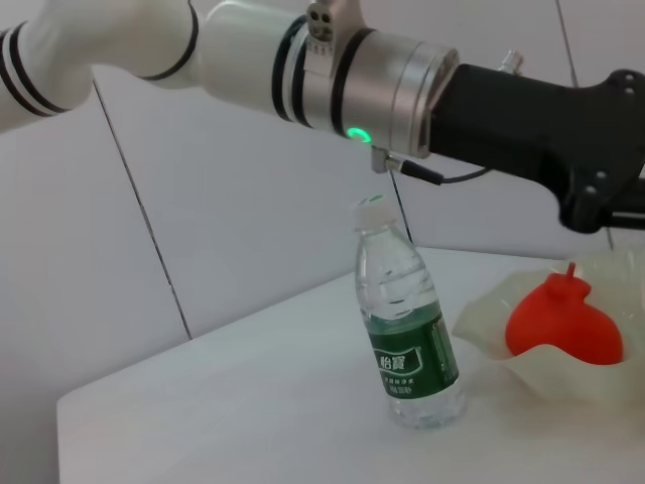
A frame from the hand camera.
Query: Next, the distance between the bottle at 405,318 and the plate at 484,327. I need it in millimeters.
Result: 102 mm.
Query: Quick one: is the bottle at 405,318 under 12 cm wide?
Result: Yes.
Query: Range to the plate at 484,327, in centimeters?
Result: 51.3 cm.
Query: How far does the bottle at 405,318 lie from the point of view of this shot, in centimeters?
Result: 44.5 cm.
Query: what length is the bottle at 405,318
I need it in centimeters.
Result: 17.8 cm.
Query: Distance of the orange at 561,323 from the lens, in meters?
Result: 0.466 m.
